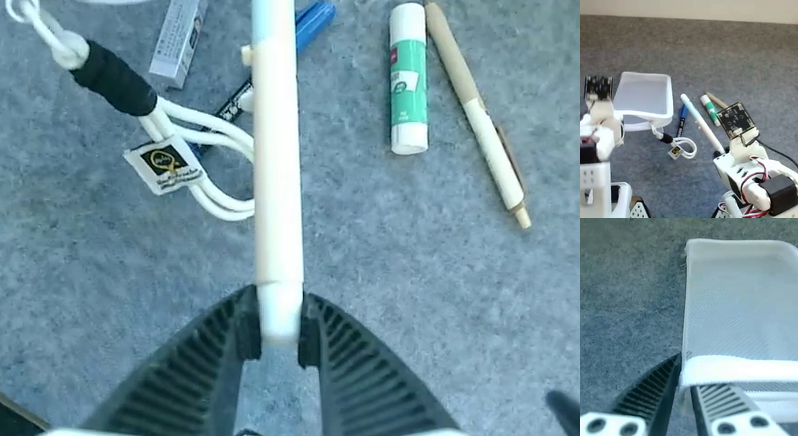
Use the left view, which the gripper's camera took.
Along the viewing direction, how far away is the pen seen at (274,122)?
It's about 0.128 meters away.
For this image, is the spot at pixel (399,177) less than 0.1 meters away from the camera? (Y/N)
N.
